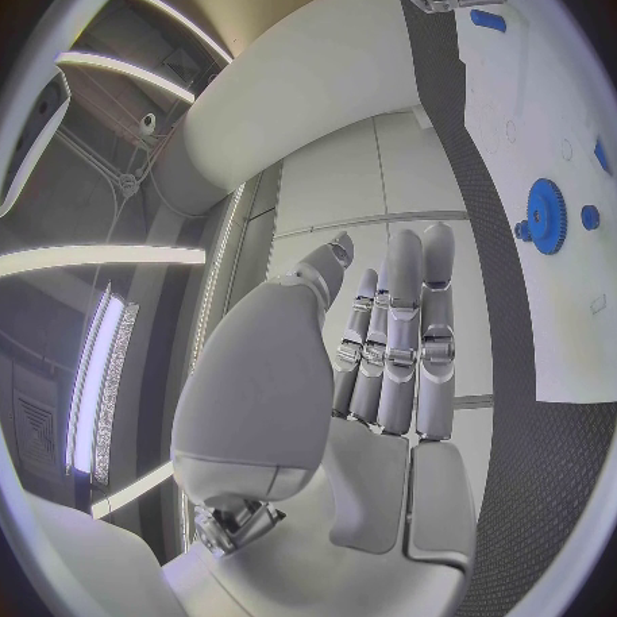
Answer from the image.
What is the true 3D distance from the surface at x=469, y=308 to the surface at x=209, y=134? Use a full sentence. The actual distance between the surface at x=469, y=308 and the surface at x=209, y=134 is close to 189.2 centimeters.
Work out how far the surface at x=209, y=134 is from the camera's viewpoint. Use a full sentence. The surface at x=209, y=134 has a depth from the camera of 101.2 centimeters.
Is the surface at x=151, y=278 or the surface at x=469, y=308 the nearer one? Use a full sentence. Out of the surface at x=151, y=278 and the surface at x=469, y=308, closest to the camera is the surface at x=469, y=308.
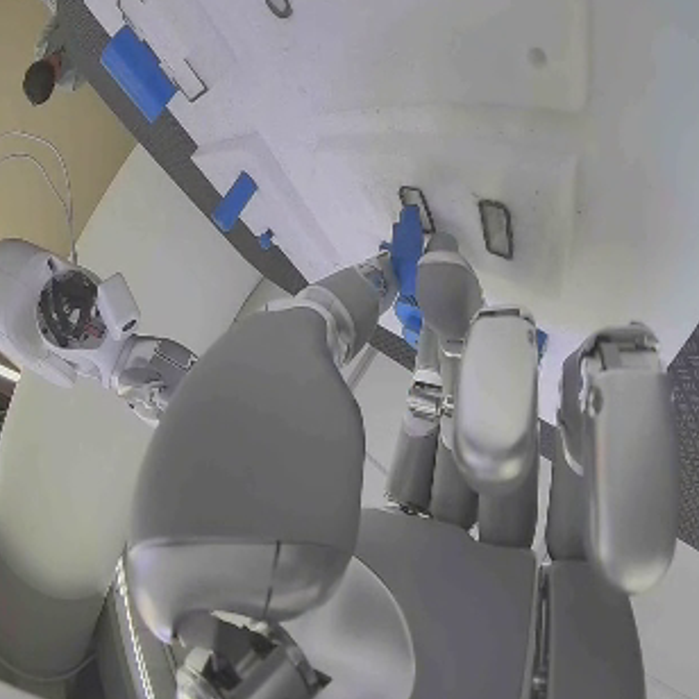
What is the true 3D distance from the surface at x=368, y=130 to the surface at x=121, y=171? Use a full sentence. The actual distance between the surface at x=368, y=130 and the surface at x=121, y=171 is close to 159.9 centimeters.
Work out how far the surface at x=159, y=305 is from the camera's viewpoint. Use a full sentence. The surface at x=159, y=305 has a depth from the camera of 131.6 centimeters.
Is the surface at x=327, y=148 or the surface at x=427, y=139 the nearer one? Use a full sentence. Out of the surface at x=327, y=148 and the surface at x=427, y=139, closest to the camera is the surface at x=427, y=139.
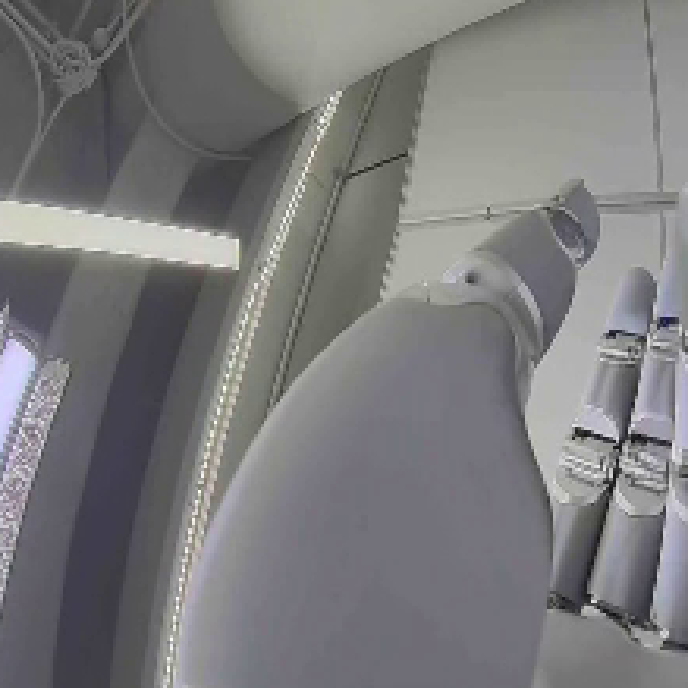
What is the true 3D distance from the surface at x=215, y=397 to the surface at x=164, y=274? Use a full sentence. The actual distance between the surface at x=215, y=397 and the surface at x=164, y=274 is close to 59.2 centimeters.
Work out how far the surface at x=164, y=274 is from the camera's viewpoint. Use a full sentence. The surface at x=164, y=274 has a depth from the camera of 192.5 centimeters.
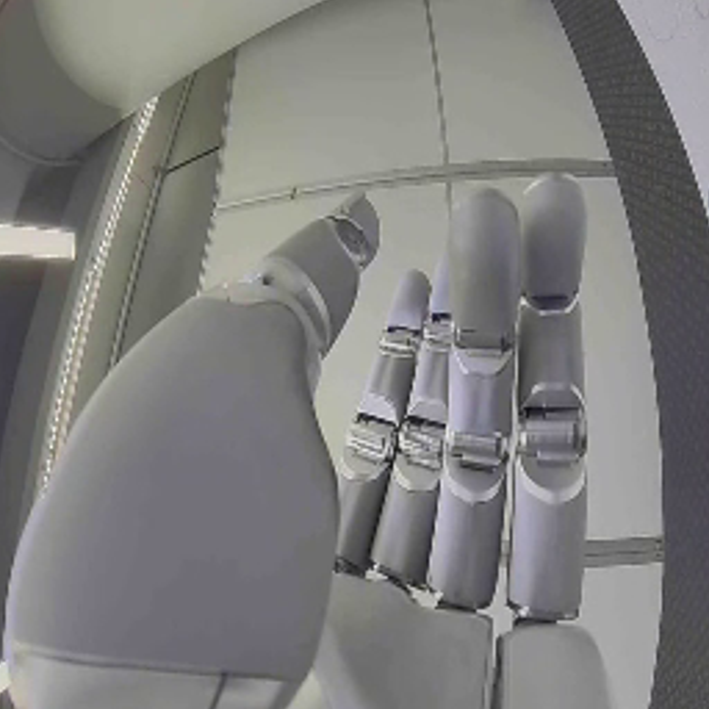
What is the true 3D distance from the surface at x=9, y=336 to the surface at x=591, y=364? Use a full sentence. The actual distance between the surface at x=9, y=336 and the surface at x=591, y=364 is close to 228.5 centimeters.
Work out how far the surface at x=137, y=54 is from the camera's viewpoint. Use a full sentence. The surface at x=137, y=54 has a depth from the camera of 112.7 centimeters.
